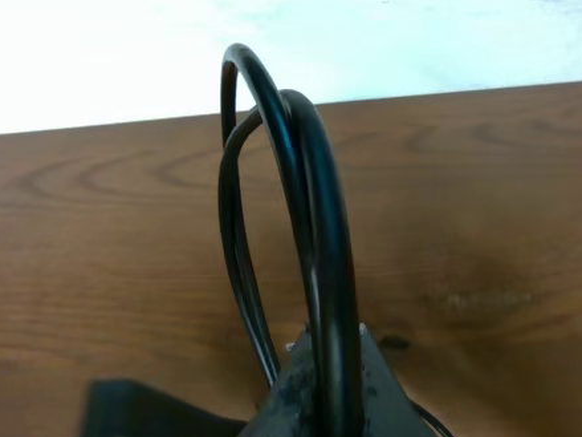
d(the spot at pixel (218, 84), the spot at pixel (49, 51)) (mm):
208
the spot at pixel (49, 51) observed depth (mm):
564
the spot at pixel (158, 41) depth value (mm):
543
